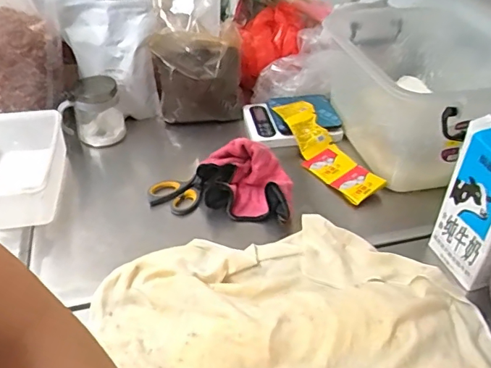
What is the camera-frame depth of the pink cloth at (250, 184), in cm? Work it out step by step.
Edges: (197, 174), (288, 175)
Actual size across the line of sight ≈ 14.1 cm
Size in pixels = sqrt((288 - 197)^2 + (175 - 174)^2) = 91 px
Focal length ≈ 470 px
Distance = focal length * actual size / size in pixels = 470 * 14.1 / 91 = 72.8 cm
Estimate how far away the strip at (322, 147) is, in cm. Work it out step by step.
Edges: (276, 106), (365, 199)
Actual size across the line of sight ≈ 22.6 cm
Size in pixels = sqrt((365 - 276)^2 + (199 - 106)^2) = 129 px
Distance = focal length * actual size / size in pixels = 470 * 22.6 / 129 = 82.3 cm
